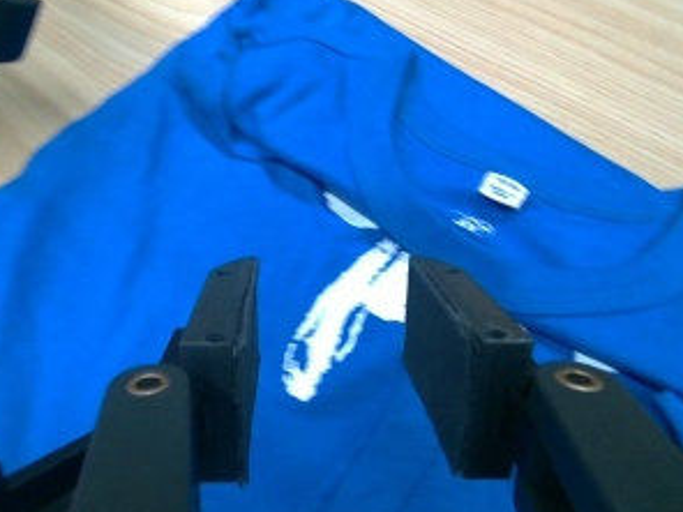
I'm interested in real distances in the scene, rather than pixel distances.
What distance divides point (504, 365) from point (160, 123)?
7.27 inches

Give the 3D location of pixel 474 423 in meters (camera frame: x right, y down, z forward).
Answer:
(0.019, 0.025, 0.076)

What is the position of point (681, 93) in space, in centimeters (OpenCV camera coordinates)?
(14.9, -7.2, 23.8)

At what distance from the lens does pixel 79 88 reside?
218 millimetres

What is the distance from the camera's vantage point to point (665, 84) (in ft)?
0.787

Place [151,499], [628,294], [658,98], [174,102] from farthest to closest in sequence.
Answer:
[658,98] → [174,102] → [628,294] → [151,499]

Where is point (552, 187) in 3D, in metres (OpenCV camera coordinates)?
(0.076, -0.025, 0.192)

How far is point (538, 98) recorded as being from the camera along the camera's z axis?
0.759 ft

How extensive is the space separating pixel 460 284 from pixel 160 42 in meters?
0.209

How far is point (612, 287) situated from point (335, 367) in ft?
0.291

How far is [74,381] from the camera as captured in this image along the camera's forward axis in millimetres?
159

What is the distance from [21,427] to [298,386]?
3.58 inches

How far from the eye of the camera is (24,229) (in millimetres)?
183

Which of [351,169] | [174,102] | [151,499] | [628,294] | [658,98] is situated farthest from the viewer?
[658,98]

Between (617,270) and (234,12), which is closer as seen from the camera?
(617,270)

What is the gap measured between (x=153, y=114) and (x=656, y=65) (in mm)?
228

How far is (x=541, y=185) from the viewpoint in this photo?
19.3 centimetres

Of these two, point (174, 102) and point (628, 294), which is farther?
point (174, 102)

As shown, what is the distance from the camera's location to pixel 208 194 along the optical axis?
19.5 centimetres

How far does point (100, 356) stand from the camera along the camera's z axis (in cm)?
16.3

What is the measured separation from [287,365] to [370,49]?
0.452 feet

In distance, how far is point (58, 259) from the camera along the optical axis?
178 millimetres
